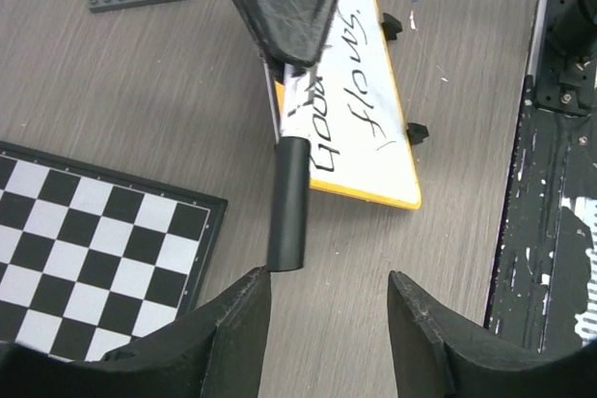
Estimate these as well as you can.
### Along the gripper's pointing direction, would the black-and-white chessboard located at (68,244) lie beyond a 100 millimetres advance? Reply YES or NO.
YES

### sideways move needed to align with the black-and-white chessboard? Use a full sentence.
The left/right displacement of the black-and-white chessboard relative to the tool tip is 271 millimetres to the left.

